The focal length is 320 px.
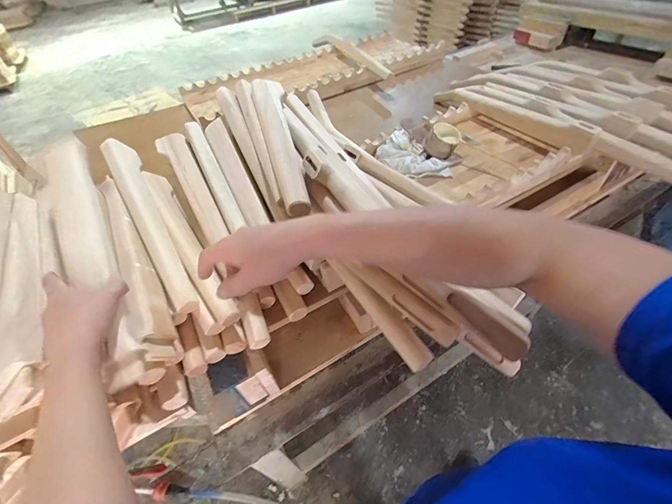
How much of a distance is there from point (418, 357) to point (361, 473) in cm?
101.2

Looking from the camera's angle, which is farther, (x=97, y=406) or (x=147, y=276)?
(x=147, y=276)

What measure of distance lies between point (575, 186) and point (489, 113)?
326 millimetres

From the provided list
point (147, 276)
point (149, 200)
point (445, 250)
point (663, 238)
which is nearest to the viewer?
point (445, 250)

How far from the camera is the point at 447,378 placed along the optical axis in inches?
52.68

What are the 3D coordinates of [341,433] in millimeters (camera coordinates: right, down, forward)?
(19, 664, 1160)

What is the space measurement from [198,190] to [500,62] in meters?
1.804

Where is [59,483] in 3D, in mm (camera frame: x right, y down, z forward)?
(-201, 169, 231)

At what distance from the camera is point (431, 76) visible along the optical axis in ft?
4.133

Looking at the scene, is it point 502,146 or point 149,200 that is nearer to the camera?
point 149,200

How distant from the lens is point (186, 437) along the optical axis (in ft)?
4.291

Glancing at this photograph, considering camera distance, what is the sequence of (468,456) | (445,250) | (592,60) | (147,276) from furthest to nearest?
(592,60)
(468,456)
(147,276)
(445,250)

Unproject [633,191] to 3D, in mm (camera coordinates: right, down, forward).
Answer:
(946, -191, 1008)

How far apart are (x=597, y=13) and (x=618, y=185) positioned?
1.384 m

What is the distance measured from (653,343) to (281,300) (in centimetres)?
48.4

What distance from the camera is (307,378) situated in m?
0.675

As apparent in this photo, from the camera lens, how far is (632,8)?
167.5cm

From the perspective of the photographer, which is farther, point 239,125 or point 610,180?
point 610,180

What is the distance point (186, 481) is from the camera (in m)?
0.565

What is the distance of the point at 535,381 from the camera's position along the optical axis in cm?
131.4

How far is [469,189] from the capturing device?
745 mm

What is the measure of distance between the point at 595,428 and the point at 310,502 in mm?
1093

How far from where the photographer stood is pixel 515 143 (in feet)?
2.834
